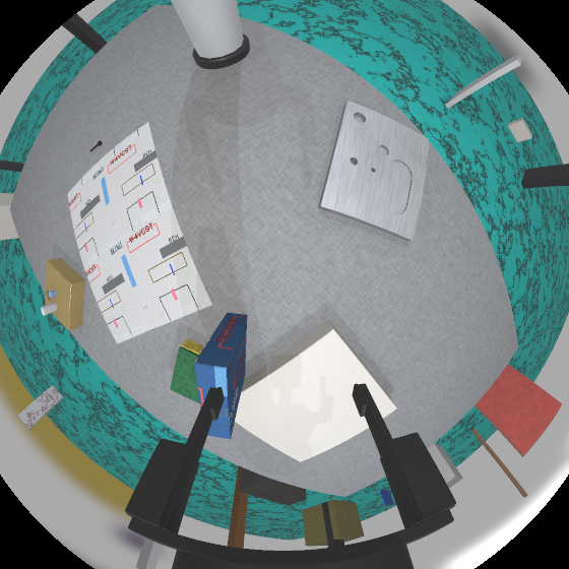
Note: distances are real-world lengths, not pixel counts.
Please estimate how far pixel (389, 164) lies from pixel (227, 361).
About 29 cm
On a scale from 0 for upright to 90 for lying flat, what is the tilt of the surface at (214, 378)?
About 90°
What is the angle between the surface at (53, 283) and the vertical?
About 90°
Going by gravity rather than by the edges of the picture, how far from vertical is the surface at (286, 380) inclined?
About 90°
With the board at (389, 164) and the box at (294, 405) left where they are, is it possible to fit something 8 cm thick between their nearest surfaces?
Yes
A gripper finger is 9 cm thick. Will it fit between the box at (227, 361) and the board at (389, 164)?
Yes
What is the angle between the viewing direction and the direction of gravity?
About 12°
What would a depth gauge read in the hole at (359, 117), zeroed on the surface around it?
About 1 cm
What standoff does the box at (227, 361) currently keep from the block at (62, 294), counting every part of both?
About 27 cm
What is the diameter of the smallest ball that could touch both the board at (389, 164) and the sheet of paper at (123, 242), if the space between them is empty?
About 17 cm
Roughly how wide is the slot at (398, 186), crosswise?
About 4 cm
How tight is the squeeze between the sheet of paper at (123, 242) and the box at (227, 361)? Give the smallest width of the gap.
About 2 cm
